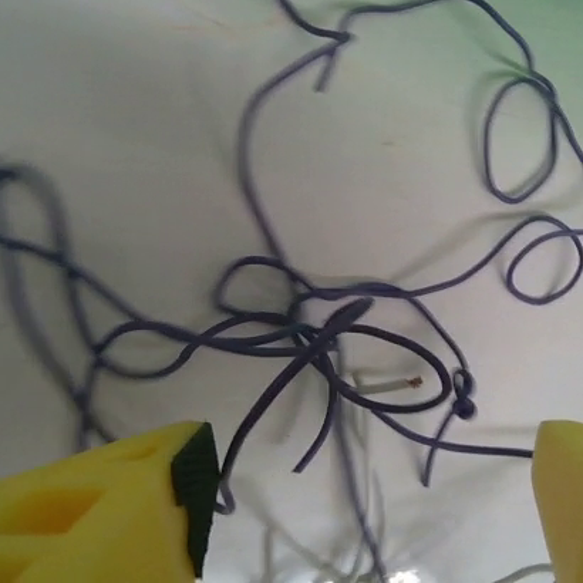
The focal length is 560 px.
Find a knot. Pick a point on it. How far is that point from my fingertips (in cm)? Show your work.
Where the fingertips would meet: pixel (374, 449), depth ≈ 9.4 cm
Knot: pixel (464, 383), depth ≈ 15.7 cm
Forward = object depth − fingertip depth = 15.7 − 9.4 = 6.3 cm
Right of the fingertips ≈ 2.6 cm
Down from the fingertips ≈ 0.5 cm
Distance = √(forward² + right² + down²) = √(6.3² + 2.6² + 0.5²) = 6.8 cm
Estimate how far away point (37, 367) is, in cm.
10.8
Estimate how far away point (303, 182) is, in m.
0.138
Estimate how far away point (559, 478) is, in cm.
8.2
